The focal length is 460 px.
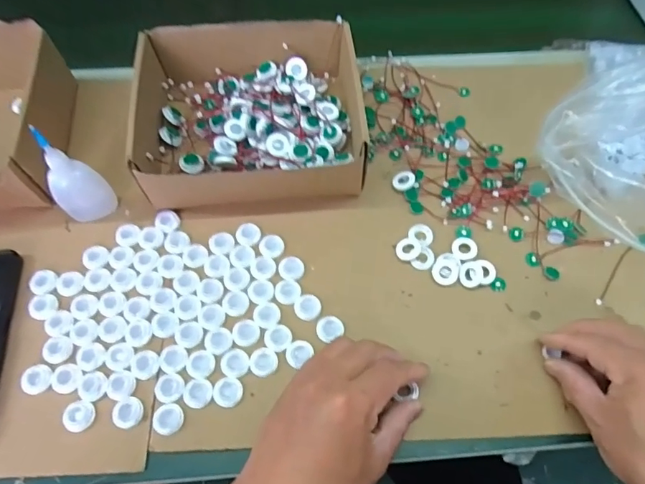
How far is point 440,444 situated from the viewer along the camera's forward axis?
1.138 feet

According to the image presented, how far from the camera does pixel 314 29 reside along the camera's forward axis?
486 mm

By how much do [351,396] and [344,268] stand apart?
0.472 ft

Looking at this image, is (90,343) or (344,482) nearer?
(344,482)

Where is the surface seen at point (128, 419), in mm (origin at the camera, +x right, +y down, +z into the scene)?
(-149, 137, 352)

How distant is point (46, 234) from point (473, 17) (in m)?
0.679

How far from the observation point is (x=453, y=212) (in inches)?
17.49

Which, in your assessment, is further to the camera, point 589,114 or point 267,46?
point 267,46

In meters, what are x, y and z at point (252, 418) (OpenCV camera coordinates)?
(-0.055, 0.140, 0.359)

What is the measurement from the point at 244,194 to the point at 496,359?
0.278m

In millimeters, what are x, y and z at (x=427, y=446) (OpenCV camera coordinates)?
(81, 159, 346)

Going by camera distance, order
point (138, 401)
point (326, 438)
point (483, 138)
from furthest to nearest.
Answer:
point (483, 138), point (138, 401), point (326, 438)

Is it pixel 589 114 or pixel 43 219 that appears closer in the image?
pixel 589 114

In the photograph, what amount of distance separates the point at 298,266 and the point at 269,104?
17.9cm

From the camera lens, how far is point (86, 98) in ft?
1.669

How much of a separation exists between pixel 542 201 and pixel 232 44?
1.178ft

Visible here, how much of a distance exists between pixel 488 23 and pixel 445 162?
37.6cm

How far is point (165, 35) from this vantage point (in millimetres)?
487

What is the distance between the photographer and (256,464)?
1.039ft

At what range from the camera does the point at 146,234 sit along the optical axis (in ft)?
1.434

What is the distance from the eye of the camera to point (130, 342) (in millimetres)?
385

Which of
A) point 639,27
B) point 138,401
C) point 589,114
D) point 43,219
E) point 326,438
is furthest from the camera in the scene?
point 639,27

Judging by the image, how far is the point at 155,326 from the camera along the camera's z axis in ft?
1.285
